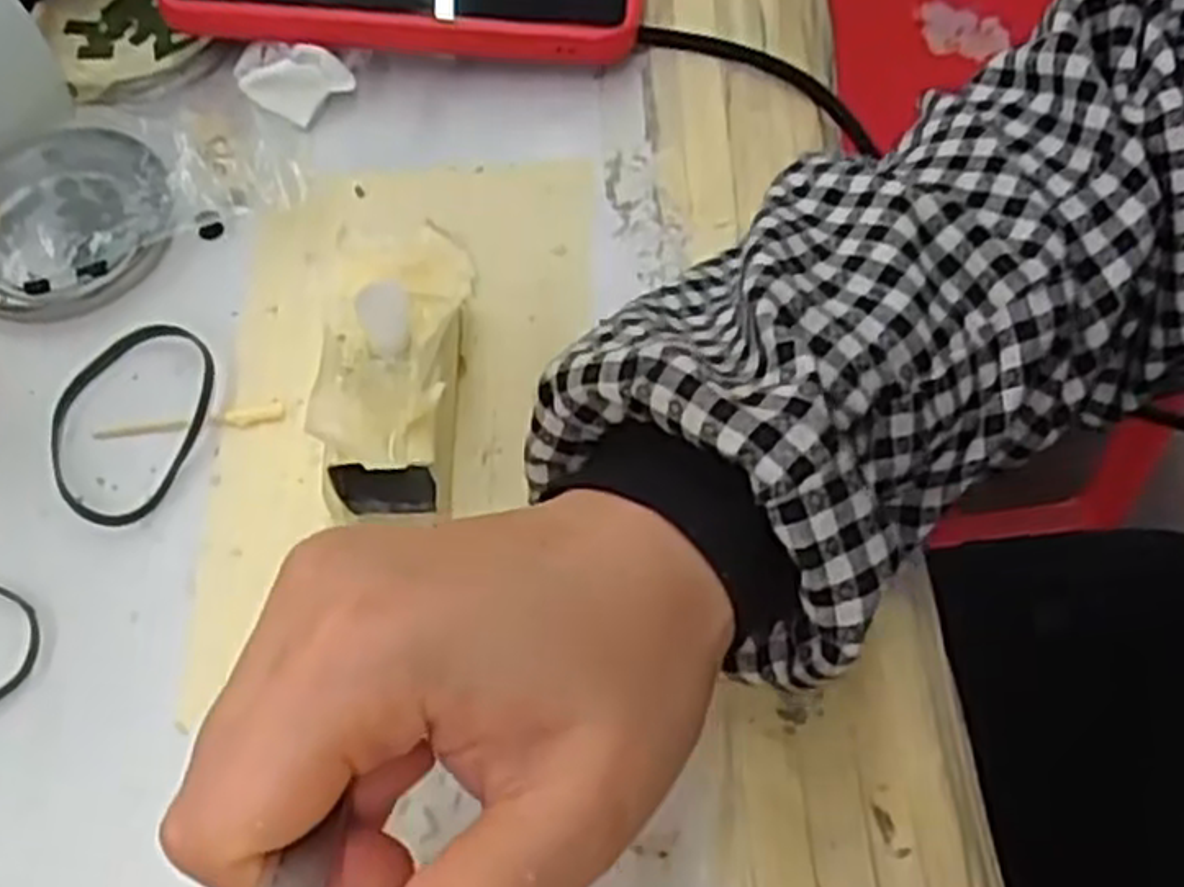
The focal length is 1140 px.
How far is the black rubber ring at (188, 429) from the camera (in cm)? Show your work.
Edge pixels: (182, 326), (79, 518)
True size ≈ 6.6 cm
Size in the image = √((182 − 79)² + (518 − 326)²) = 218 px
Distance = focal length × true size / size in the image = 1140 × 6.6 / 218 = 34.5 cm
